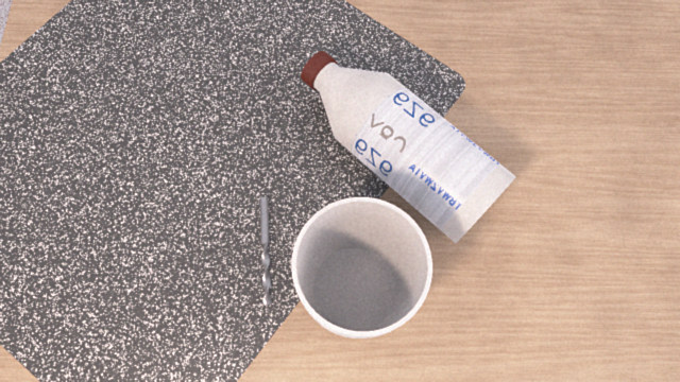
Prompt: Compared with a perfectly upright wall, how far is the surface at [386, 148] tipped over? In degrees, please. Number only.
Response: 46

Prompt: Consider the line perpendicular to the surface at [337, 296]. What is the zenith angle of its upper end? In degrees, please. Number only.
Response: 0

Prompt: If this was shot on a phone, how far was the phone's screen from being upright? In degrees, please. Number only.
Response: 71

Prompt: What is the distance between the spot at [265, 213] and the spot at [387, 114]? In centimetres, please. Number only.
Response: 12.5

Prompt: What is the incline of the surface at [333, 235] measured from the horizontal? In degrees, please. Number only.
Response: 84

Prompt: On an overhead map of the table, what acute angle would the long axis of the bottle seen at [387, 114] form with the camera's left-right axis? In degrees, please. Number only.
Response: 43

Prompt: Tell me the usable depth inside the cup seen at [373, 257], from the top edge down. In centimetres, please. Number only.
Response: 9.5

